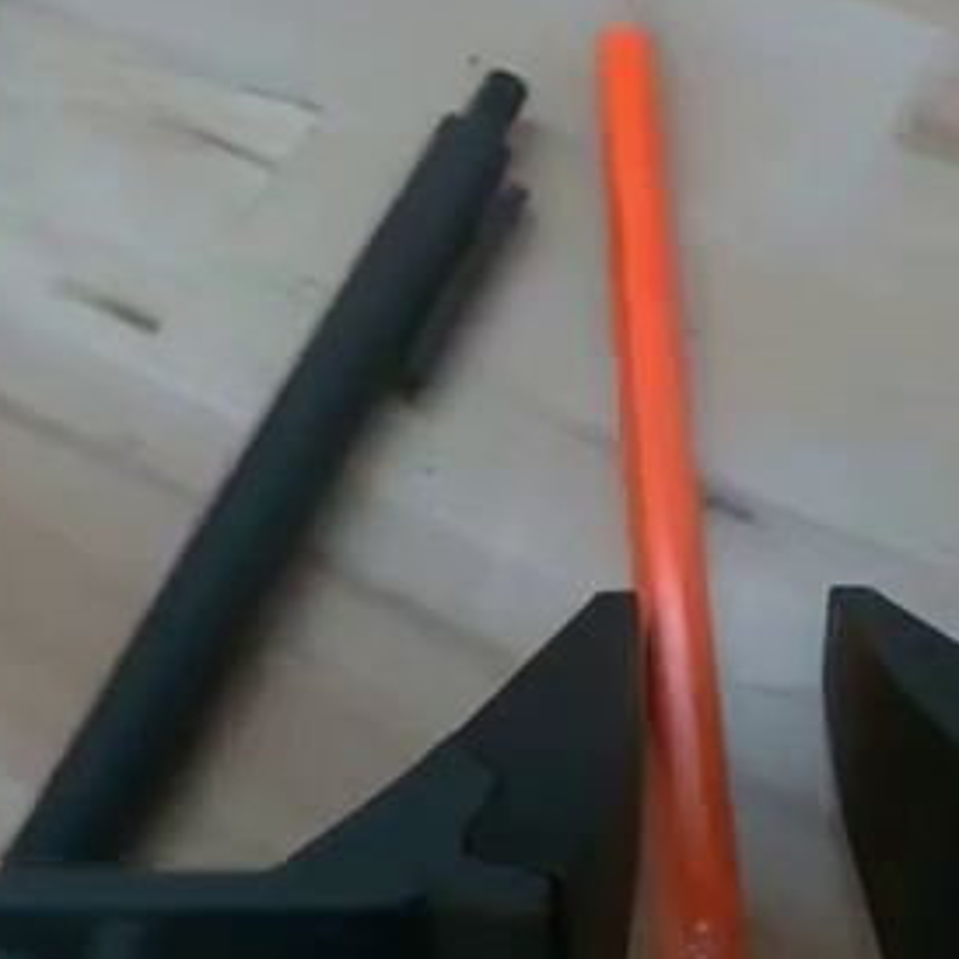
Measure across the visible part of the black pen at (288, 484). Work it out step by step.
Physical size: about 1.1 cm
Edge pixels: (239, 455), (326, 507)
Size in pixels = sqrt((326 - 239)^2 + (507 - 455)^2) = 101 px
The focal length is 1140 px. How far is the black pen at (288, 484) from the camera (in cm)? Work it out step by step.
Depth = focal length * physical size / size in pixels = 1140 * 1.1 / 101 = 12.4 cm
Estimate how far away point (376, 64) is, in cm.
15.5
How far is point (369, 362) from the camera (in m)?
0.13
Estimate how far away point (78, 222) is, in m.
0.15
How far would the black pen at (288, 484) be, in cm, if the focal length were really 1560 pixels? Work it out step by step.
Depth = focal length * physical size / size in pixels = 1560 * 1.1 / 101 = 17.0 cm
